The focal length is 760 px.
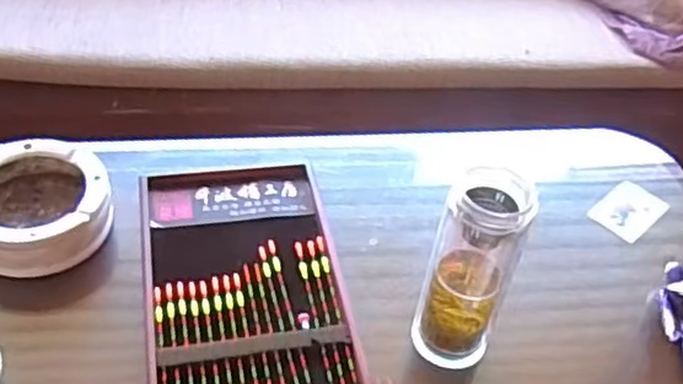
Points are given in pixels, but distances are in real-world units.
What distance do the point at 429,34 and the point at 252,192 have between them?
57.9 centimetres

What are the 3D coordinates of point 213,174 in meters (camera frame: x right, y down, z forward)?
(-0.140, -0.019, 0.829)

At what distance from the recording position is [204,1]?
1.28 metres

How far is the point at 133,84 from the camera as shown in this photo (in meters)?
1.17

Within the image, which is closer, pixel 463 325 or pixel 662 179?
pixel 463 325

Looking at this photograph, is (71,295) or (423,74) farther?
(423,74)

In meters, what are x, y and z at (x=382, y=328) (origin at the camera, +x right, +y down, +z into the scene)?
(0.040, 0.134, 0.750)

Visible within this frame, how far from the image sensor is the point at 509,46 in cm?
126.6

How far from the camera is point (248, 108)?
4.038 ft

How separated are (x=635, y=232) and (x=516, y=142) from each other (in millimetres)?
177

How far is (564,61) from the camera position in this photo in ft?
4.10

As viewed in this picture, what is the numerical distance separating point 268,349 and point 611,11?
3.219 ft

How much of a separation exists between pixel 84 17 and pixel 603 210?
840 mm

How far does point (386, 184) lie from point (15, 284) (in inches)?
15.53

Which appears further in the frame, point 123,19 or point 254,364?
point 123,19

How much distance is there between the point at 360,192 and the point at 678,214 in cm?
36.2

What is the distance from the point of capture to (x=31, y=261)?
0.70 metres

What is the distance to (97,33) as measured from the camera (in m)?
1.17

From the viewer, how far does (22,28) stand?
3.801 ft

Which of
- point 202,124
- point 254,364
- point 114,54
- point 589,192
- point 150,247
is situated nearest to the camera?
point 254,364

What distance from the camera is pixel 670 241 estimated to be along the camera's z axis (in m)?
0.83

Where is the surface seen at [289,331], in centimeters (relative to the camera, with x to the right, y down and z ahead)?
(-4.7, 12.5, 68.1)

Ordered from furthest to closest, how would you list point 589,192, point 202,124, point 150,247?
point 202,124 > point 589,192 > point 150,247
